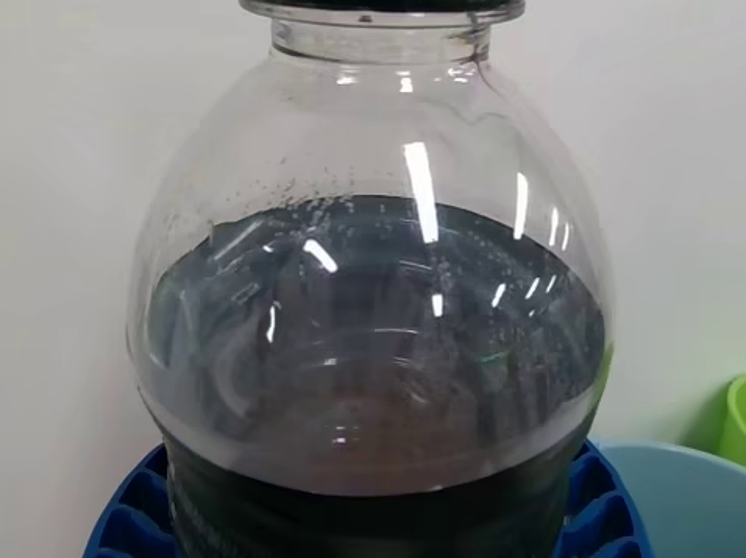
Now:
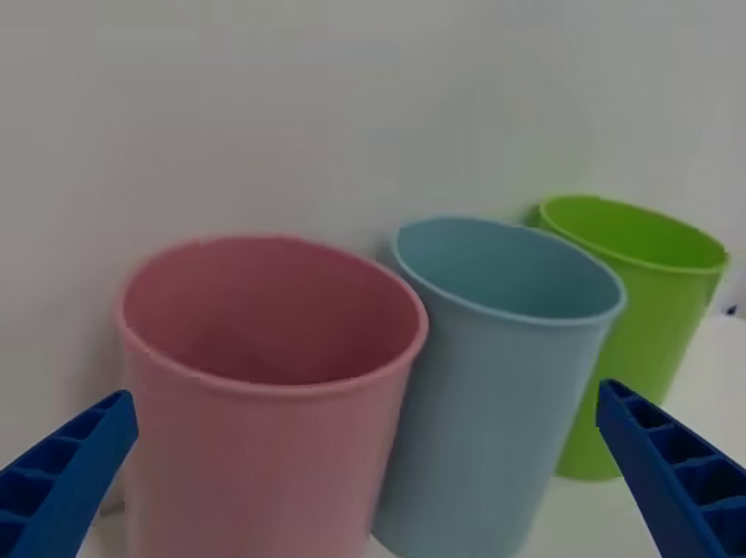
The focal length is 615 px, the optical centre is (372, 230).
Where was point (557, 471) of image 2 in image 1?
out of view
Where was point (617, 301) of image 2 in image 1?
out of view
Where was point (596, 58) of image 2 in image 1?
out of view
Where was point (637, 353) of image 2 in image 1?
out of view
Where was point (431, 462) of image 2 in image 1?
out of view
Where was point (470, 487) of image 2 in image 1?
out of view
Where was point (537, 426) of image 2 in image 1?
out of view
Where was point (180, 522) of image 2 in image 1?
out of view
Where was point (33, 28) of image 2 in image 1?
out of view
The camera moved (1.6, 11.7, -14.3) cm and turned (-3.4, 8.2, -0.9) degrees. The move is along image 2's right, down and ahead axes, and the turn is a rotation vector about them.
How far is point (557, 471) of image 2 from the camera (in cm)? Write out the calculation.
In image 1: out of view, so can't triangulate
Depth: about 54.5 cm
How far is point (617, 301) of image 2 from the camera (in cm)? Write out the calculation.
In image 1: out of view, so can't triangulate
Depth: about 39.6 cm
